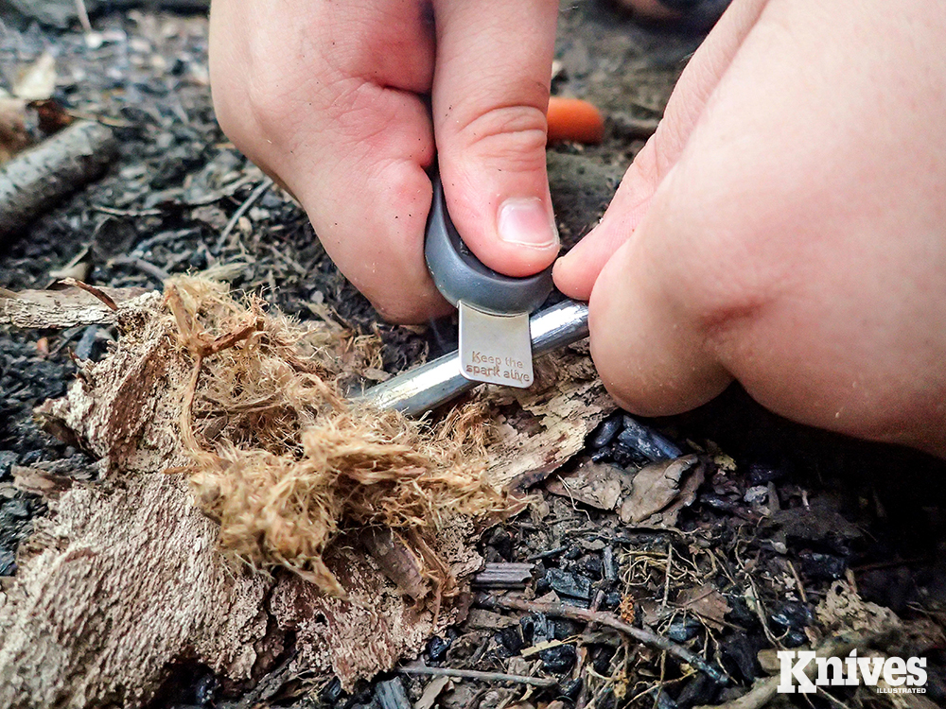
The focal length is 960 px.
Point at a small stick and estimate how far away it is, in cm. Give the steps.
Position in the image: (617, 626)
Opposite edges: (490, 599), (728, 679)
Apparent size = √((728 - 490)² + (679 - 599)²) = 251 px
Actual size ≈ 5.5 cm
Distance from the camera = focal length · actual size / apparent size = 960 · 5.5 / 251 = 21.0 cm
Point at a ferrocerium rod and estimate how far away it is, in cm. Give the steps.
Position in the image: (447, 367)
Opposite edges: (374, 405), (587, 314)
Apparent size = √((587 - 374)² + (405 - 314)²) = 232 px
Actual size ≈ 5.8 cm
Distance from the camera = focal length · actual size / apparent size = 960 · 5.8 / 232 = 24.0 cm
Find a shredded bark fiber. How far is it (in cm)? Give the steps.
Position in the image: (310, 442)
Opposite edges: (168, 326), (452, 584)
Apparent size = √((452 - 168)² + (584 - 326)²) = 384 px
Actual size ≈ 8.6 cm
Distance from the camera = focal length · actual size / apparent size = 960 · 8.6 / 384 = 21.5 cm
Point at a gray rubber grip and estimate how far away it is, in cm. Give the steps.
Position in the image: (473, 270)
Opposite edges: (427, 231), (530, 312)
Apparent size = √((530 - 427)² + (312 - 231)²) = 131 px
Actual size ≈ 3.4 cm
Distance from the camera = focal length · actual size / apparent size = 960 · 3.4 / 131 = 24.9 cm
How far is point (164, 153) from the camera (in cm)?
34.4
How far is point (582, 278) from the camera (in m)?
0.241
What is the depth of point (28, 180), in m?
0.314
